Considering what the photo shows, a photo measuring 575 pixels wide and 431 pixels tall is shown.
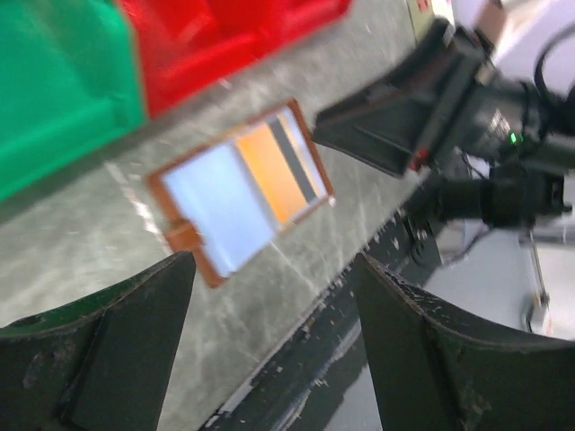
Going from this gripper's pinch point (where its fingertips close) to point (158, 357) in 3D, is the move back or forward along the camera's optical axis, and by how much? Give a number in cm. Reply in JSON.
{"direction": "back", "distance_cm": 3.8}

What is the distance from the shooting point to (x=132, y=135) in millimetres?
249

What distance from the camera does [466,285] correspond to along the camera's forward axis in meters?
0.589

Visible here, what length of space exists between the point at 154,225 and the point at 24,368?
21.3cm

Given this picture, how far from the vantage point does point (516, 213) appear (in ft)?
1.323

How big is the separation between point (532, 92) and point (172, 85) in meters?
0.242

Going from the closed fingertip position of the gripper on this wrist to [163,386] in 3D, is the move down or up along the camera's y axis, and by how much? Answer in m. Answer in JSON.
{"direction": "down", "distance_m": 0.037}

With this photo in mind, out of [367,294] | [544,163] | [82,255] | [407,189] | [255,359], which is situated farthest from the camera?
[407,189]

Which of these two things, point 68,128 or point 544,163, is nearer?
point 68,128

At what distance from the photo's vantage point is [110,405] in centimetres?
8.1

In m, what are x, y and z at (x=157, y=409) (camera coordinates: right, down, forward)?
(-0.041, 0.061, 0.111)

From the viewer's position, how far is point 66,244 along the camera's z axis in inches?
8.79

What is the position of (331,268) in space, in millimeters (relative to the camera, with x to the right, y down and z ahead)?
(49, 54, 378)

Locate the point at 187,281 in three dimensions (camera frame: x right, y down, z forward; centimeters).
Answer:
(-4.0, 2.6, 14.2)

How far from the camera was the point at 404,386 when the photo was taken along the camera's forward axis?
0.088m

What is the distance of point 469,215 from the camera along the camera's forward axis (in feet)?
1.536

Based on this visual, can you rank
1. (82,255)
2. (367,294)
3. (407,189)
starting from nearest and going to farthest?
(367,294), (82,255), (407,189)

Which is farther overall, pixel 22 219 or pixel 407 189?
pixel 407 189

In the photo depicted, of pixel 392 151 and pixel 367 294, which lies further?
pixel 392 151

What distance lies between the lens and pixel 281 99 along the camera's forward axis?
33.4cm

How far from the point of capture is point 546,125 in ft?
0.793

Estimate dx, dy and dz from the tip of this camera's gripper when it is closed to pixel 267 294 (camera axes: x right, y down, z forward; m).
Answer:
(-0.019, 0.052, 0.175)

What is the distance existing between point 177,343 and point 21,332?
2.86 inches

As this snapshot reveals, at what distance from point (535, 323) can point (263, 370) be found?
72.5cm

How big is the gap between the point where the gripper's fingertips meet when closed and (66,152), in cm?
14.2

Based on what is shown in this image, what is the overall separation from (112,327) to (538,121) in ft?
0.928

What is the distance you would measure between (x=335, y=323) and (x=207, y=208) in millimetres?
198
